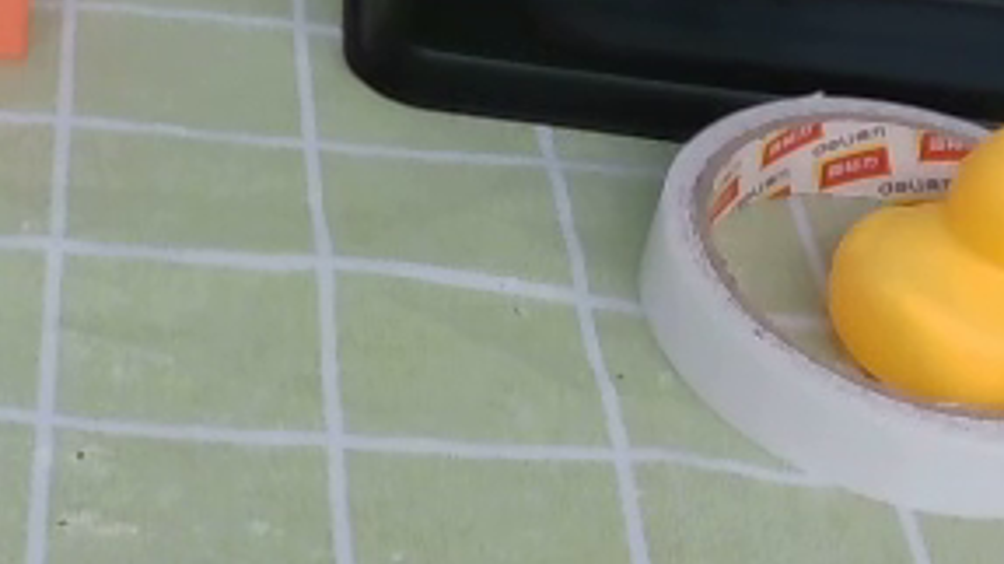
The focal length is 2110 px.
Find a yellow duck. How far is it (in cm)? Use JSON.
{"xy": [963, 303], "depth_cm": 38.5}
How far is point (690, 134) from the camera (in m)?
0.454
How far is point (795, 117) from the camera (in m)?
0.438
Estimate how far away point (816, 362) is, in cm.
37.4
